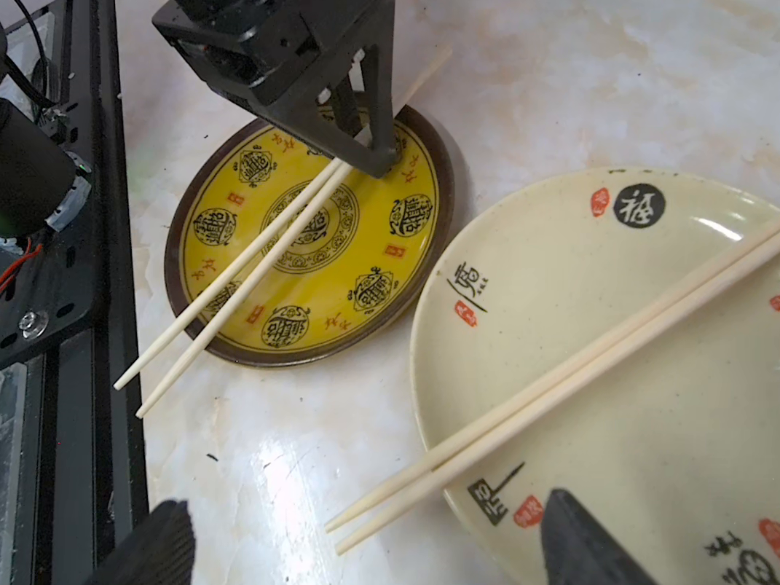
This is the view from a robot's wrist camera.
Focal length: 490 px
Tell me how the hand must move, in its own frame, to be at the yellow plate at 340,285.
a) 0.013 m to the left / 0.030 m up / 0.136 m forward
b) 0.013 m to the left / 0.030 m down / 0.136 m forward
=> b) 0.013 m to the left / 0.030 m down / 0.136 m forward
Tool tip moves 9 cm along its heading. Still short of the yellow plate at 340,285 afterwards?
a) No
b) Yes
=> b) Yes
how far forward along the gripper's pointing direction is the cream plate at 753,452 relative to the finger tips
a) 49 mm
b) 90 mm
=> a) 49 mm
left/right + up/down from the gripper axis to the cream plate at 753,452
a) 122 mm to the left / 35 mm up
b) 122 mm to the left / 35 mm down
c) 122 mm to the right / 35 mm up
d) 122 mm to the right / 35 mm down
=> d) 122 mm to the right / 35 mm down
